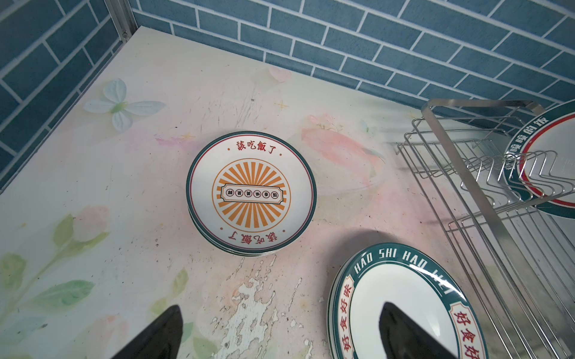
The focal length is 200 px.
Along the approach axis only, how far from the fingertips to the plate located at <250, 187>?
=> About 0.208 m.
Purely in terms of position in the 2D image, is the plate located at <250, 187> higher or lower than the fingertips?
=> Higher.
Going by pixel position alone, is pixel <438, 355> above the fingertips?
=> No.
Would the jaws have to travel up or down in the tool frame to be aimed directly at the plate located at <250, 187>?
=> Down.
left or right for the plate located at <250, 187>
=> Left.
